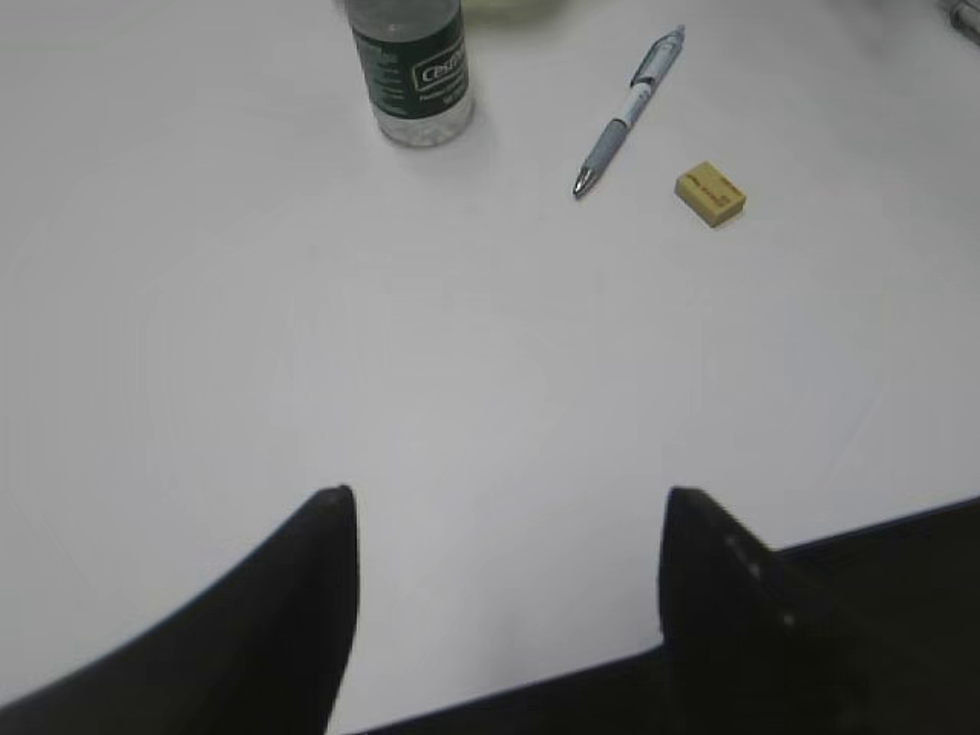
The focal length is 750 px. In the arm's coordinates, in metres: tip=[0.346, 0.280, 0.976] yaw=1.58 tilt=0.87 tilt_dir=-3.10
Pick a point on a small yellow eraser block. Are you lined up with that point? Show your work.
Small yellow eraser block: at (706, 190)
Going straight down, the gripper lands at: (516, 678)
Offset right in the image ≈ 0.103 m
Offset up in the image ≈ 0.236 m
Image right, in the arm's axes = (cos(yaw), sin(yaw)) = (cos(1.58), sin(1.58)) = (-0.009, 1.000)
Image up, in the arm's axes = (-sin(yaw), cos(yaw)) = (-1.000, -0.009)
Move = offset right × image right + offset up × image up = 0.103 × (-0.009, 1.000) + 0.236 × (-1.000, -0.009) = (-0.237, 0.101) m
Target = tip + move = (0.346, 0.280) + (-0.237, 0.101) = (0.109, 0.381) m
Length of the move = √((-0.237)² + 0.101²) = 0.258 m
Lined up (within 0.02 m)? 0.258 ≥ 0.02, so no
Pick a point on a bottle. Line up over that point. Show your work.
Bottle: at (409, 39)
Going straight down, the gripper lands at: (516, 678)
Offset right in the image ≈ -0.049 m
Offset up in the image ≈ 0.280 m
Image right, in the arm's axes = (cos(yaw), sin(yaw)) = (cos(1.58), sin(1.58)) = (-0.009, 1.000)
Image up, in the arm's axes = (-sin(yaw), cos(yaw)) = (-1.000, -0.009)
Move = offset right × image right + offset up × image up = -0.049 × (-0.009, 1.000) + 0.280 × (-1.000, -0.009) = (-0.280, -0.052) m
Target = tip + move = (0.346, 0.280) + (-0.280, -0.052) = (0.066, 0.228) m
Length of the move = √((-0.280)² + (-0.052)²) = 0.285 m
Lined up before the move (within 0.02 m)? 0.285 ≥ 0.02, so no
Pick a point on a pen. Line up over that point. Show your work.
Pen: at (665, 49)
Going straight down, the gripper lands at: (516, 678)
Offset right in the image ≈ 0.092 m
Offset up in the image ≈ 0.346 m
Image right, in the arm's axes = (cos(yaw), sin(yaw)) = (cos(1.58), sin(1.58)) = (-0.009, 1.000)
Image up, in the arm's axes = (-sin(yaw), cos(yaw)) = (-1.000, -0.009)
Move = offset right × image right + offset up × image up = 0.092 × (-0.009, 1.000) + 0.346 × (-1.000, -0.009) = (-0.347, 0.089) m
Target = tip + move = (0.346, 0.280) + (-0.347, 0.089) = (-0.001, 0.369) m
Length of the move = √((-0.347)² + 0.089²) = 0.358 m
Lined up before the move (within 0.02 m)? 0.358 ≥ 0.02, so no
